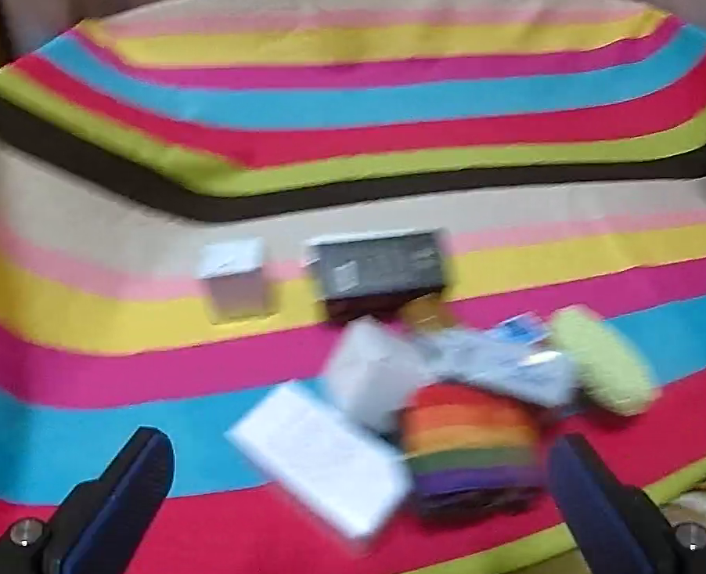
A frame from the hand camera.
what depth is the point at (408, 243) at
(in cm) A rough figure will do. 30cm
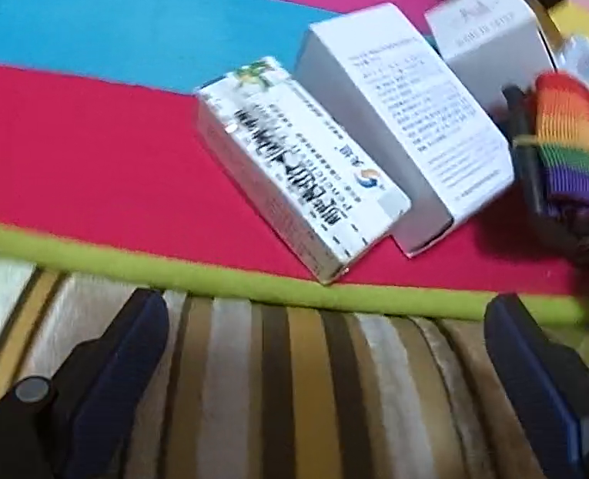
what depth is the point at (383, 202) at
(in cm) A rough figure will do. 15cm
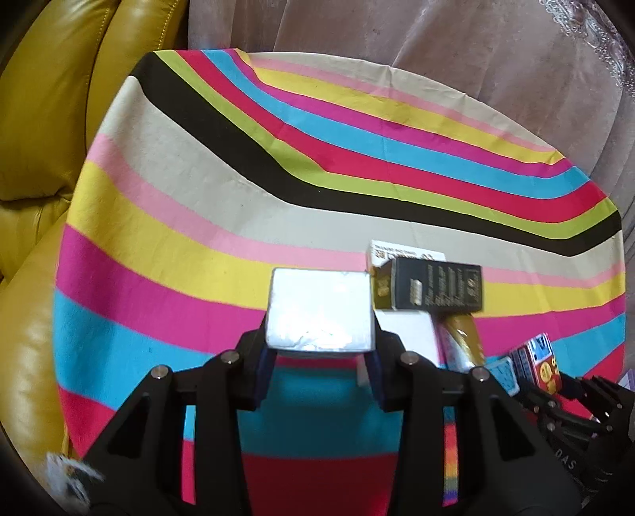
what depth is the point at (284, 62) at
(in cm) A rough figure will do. 34cm
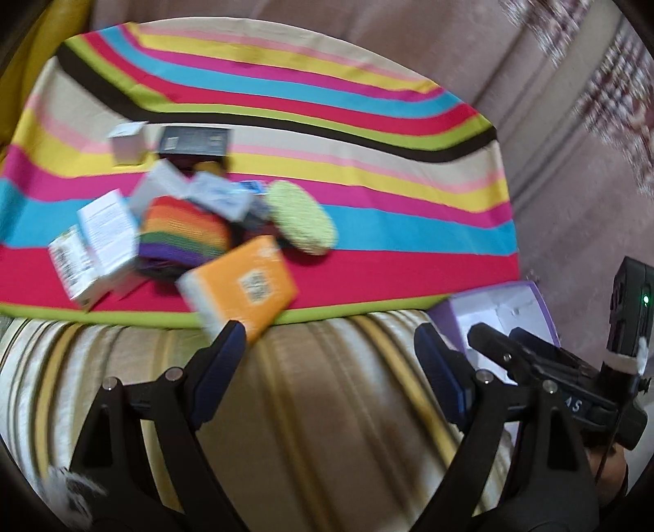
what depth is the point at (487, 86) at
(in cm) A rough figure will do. 48cm
